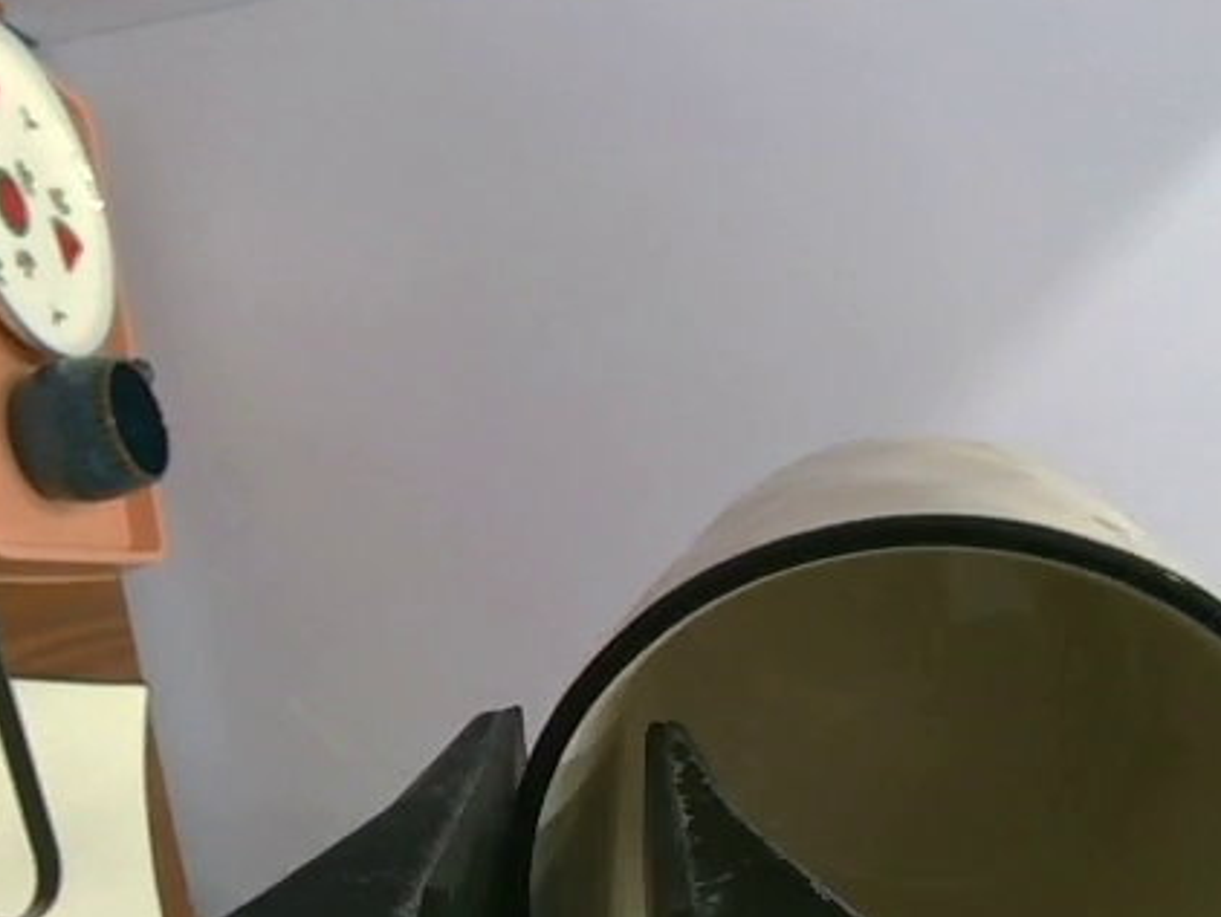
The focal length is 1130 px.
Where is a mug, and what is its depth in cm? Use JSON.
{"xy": [88, 432], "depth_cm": 63.8}
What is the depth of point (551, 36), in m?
0.848
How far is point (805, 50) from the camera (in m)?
0.848
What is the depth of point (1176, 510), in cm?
85.2
